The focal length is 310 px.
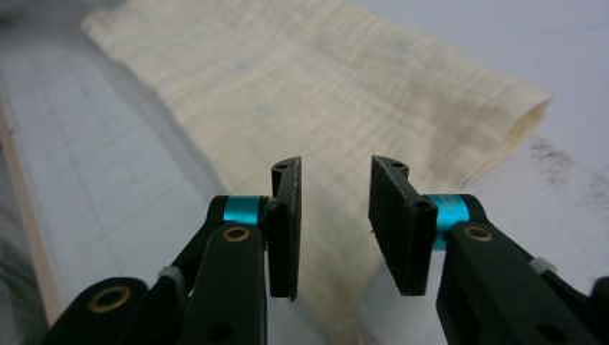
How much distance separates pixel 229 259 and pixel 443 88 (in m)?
0.16

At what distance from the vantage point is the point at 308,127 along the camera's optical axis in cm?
17.5

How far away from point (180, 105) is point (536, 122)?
0.20 m

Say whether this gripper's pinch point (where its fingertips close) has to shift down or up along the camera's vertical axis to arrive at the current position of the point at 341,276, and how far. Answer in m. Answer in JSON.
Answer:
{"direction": "down", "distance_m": 0.036}

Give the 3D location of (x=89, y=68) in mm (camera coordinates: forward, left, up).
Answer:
(233, 161, 78)

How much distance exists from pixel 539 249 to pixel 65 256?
209 mm

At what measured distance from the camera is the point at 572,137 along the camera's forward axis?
0.502ft

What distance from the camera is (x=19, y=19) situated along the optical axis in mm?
291

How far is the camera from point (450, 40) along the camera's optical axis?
204 mm

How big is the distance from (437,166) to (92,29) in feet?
0.97

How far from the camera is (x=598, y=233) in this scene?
12.6 cm

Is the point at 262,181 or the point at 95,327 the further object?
the point at 262,181

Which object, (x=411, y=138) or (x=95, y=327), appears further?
(x=411, y=138)

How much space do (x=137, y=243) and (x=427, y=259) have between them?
0.428 feet

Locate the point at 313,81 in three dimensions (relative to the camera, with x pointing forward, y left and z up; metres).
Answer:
(0.196, -0.006, 0.057)

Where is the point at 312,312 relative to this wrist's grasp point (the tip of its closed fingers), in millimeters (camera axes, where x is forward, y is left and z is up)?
(9, 6, -48)

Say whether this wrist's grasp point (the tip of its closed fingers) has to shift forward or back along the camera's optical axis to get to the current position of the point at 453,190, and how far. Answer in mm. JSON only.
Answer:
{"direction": "forward", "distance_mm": 31}

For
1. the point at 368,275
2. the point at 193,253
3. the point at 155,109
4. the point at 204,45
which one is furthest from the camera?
the point at 204,45

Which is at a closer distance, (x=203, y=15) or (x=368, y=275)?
(x=368, y=275)

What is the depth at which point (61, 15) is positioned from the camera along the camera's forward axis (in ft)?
0.94

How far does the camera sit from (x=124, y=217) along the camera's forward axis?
155 millimetres

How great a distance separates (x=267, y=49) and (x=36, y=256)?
17.9 centimetres

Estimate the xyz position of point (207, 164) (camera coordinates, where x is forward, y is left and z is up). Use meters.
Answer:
(0.168, 0.052, 0.004)

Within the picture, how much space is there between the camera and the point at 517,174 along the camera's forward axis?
145mm

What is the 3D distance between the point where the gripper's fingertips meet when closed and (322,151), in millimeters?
54

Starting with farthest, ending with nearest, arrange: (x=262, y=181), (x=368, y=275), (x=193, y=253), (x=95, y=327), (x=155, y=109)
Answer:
1. (x=155, y=109)
2. (x=262, y=181)
3. (x=368, y=275)
4. (x=193, y=253)
5. (x=95, y=327)

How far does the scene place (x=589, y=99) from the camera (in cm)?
16.5
